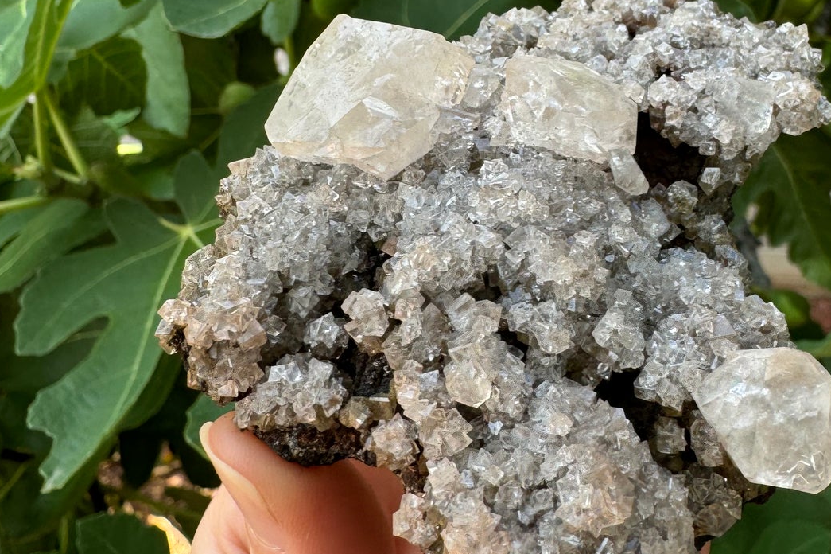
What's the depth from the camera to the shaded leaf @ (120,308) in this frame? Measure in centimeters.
Somewhere near 45.2 centimeters.
